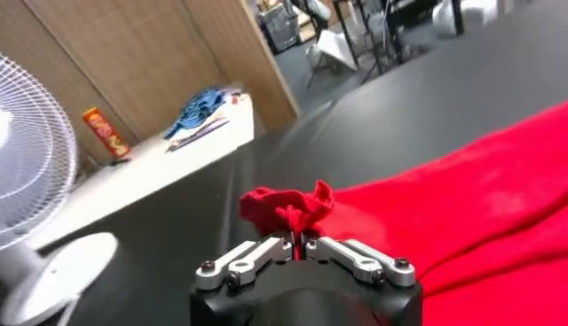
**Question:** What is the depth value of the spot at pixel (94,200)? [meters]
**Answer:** 0.864 m

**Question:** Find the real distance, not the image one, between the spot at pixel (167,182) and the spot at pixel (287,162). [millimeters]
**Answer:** 365 mm

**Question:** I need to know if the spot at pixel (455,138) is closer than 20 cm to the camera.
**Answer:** No

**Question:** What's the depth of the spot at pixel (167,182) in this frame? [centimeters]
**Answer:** 71.1 cm

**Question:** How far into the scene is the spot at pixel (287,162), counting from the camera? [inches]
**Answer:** 19.6 in

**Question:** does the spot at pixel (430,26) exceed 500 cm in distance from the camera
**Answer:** No

